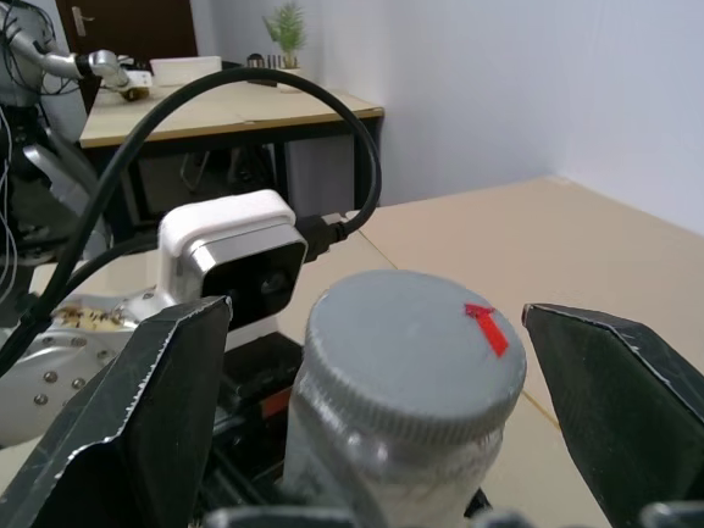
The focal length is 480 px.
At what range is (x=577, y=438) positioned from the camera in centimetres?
8.4

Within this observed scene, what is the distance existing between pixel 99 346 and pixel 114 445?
16.6 centimetres

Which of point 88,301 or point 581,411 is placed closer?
point 581,411

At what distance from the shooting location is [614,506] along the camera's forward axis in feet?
0.245

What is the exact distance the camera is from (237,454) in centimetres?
17.3

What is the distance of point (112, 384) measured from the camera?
64 millimetres

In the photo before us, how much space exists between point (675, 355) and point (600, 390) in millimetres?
13

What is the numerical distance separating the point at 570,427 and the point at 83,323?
194mm

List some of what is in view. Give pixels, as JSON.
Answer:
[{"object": "grey lid", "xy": [411, 344]}]

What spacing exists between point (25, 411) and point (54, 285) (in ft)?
0.255

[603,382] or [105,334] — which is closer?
[603,382]

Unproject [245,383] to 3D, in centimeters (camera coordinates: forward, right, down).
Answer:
(18.5, -4.1, 4.6)

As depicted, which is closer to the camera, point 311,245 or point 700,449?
point 700,449

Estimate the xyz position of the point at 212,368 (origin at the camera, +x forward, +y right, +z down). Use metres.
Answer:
(0.090, -0.026, 0.020)

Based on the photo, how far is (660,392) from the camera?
6.5 centimetres

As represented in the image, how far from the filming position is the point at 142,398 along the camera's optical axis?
62 mm

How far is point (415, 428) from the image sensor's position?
0.309ft

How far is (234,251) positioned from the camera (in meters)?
0.160
